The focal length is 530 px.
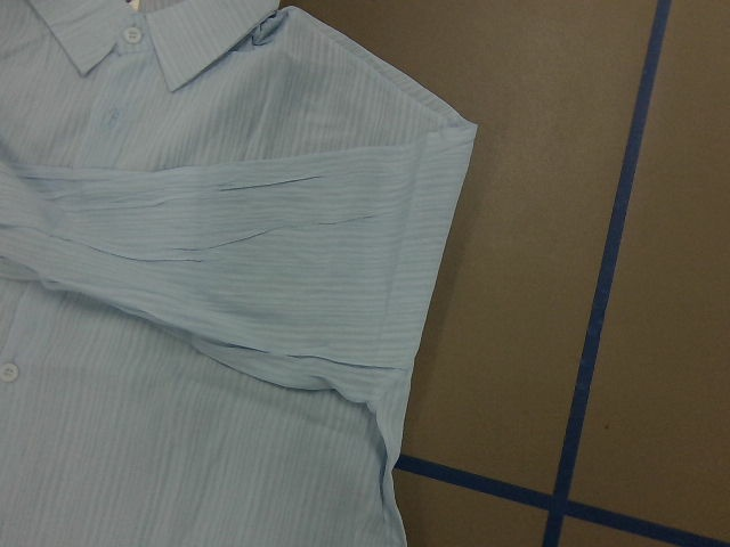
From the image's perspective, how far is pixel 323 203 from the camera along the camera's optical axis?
0.374 metres

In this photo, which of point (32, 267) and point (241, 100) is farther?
point (241, 100)

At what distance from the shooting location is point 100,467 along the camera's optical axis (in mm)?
343

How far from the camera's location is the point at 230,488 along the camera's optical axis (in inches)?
13.45

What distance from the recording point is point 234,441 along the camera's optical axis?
34.5 centimetres

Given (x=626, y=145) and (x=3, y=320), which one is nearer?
(x=3, y=320)

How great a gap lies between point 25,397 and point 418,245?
27.9 centimetres

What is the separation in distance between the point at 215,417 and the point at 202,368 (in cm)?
3.3

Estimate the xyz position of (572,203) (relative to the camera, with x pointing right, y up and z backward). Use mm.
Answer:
(147, 49, -377)

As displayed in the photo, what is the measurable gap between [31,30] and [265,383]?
32.0cm

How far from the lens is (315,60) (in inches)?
15.27

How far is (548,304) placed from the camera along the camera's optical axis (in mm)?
365

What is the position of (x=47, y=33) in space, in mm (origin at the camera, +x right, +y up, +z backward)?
(-240, 180, -395)

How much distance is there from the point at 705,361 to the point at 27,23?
1.802ft

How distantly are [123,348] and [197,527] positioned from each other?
125 mm

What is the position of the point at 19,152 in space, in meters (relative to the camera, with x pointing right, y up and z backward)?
(-0.251, 0.087, -0.380)

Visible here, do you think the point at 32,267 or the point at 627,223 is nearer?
the point at 32,267

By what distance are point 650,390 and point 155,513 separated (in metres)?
0.336

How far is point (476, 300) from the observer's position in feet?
1.199

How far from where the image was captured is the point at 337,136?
15.11 inches

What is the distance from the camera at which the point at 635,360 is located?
35.9 cm
